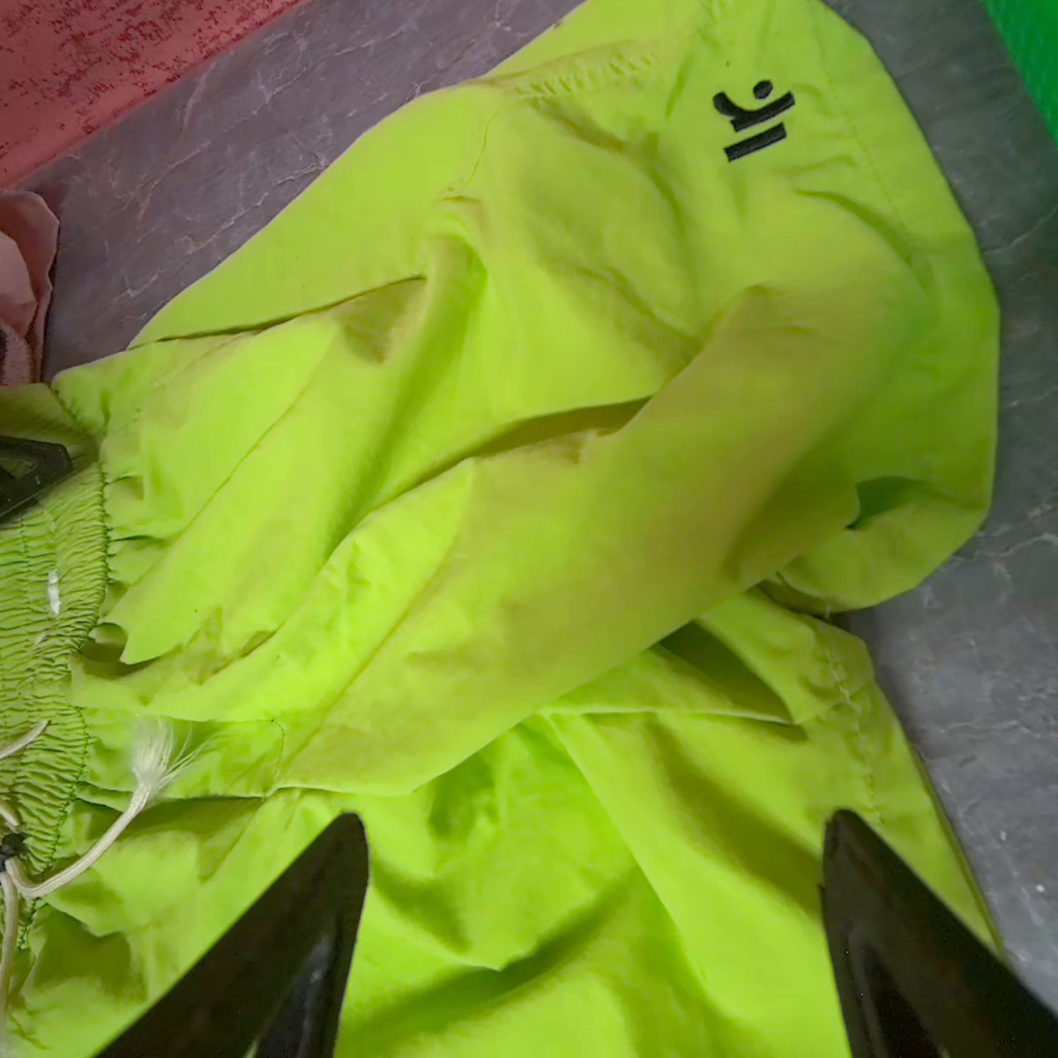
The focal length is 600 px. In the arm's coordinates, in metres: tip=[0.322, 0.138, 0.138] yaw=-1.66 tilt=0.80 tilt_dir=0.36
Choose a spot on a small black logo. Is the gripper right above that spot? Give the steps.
Small black logo: at (748, 119)
Going straight down, the gripper lands at: (714, 762)
Gap right in the picture: about 0.024 m
Gap up in the picture: about 0.220 m
Picture right, in the arm's axes = (cos(yaw), sin(yaw)) = (cos(-1.66), sin(-1.66)) = (-0.089, -0.996)
Picture up, in the arm's axes = (-sin(yaw), cos(yaw)) = (0.996, -0.089)
Move = gap right * picture right + gap up * picture up = 0.024 * (-0.089, -0.996) + 0.220 * (0.996, -0.089) = (0.217, -0.043) m
Target = tip + move = (0.322, 0.138) + (0.217, -0.043) = (0.539, 0.095) m
Length of the move = sqrt(0.217^2 + (-0.043)^2) = 0.221 m
Lined up (within 0.02 m)? 0.221 >= 0.02, so no
